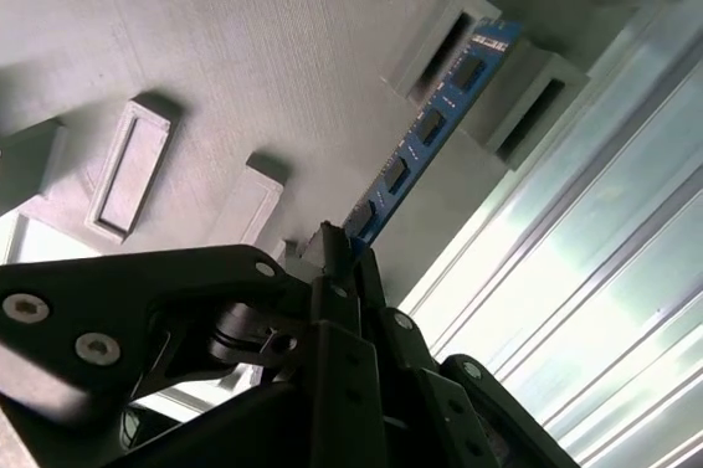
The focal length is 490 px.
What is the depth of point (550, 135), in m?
0.188
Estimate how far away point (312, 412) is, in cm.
7.7
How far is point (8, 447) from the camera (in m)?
0.067
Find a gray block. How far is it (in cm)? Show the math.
Pixel: (147, 127)
Endpoints: (104, 233), (158, 97)
Size in the image = √((158 − 104)² + (233 − 97)²) = 146 px
Actual size ≈ 5.8 cm
Distance = focal length × actual size / size in the image = 490 × 5.8 / 146 = 19.5 cm
